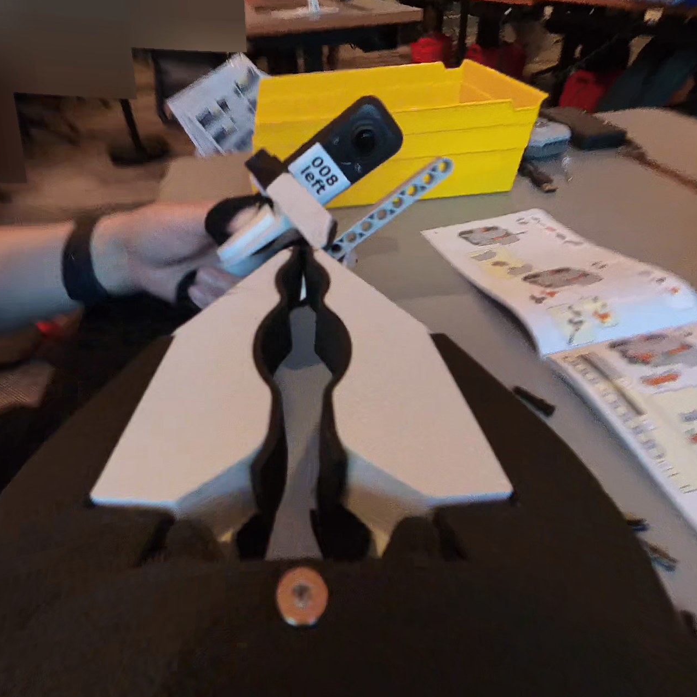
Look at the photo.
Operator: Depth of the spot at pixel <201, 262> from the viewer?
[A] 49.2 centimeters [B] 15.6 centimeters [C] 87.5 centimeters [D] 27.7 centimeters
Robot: [D]
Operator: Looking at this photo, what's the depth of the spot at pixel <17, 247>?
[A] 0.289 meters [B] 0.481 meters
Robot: [A]
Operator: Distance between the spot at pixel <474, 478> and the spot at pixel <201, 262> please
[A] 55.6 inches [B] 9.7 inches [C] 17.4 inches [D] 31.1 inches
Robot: [B]
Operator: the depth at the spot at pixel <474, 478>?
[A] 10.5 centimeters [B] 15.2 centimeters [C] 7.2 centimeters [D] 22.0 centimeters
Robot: [C]
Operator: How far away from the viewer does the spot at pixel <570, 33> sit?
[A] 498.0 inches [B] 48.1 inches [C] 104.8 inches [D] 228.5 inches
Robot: [C]
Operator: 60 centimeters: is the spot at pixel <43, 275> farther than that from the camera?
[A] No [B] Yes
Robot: [A]
